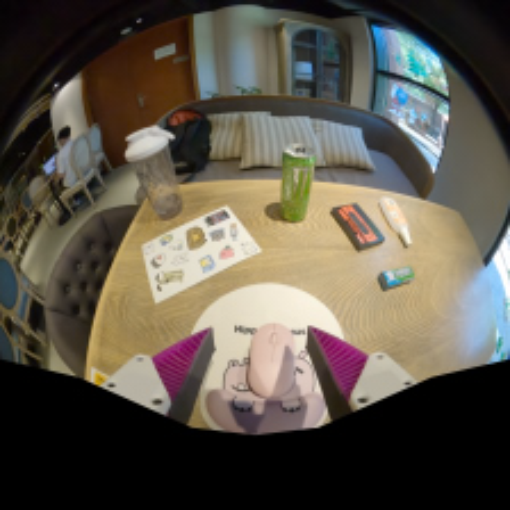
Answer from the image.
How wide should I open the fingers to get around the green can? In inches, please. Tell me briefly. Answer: 1.9 inches or so.
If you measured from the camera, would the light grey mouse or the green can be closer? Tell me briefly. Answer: I'd say the light grey mouse.
